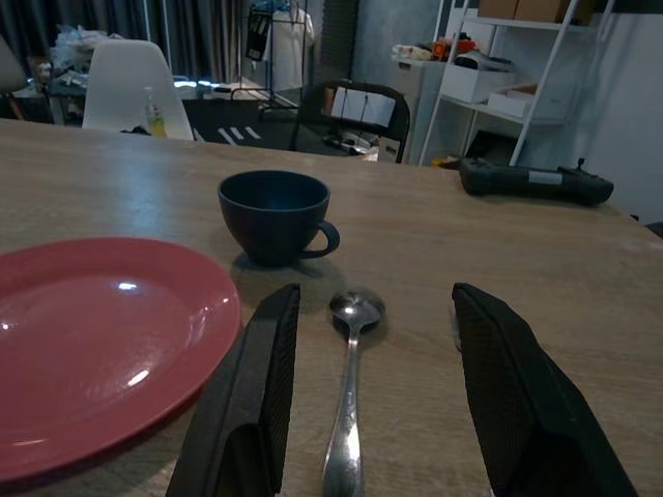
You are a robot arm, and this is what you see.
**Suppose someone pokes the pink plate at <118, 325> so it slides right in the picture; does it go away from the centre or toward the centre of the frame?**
toward the centre

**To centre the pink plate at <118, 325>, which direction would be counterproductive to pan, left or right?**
right

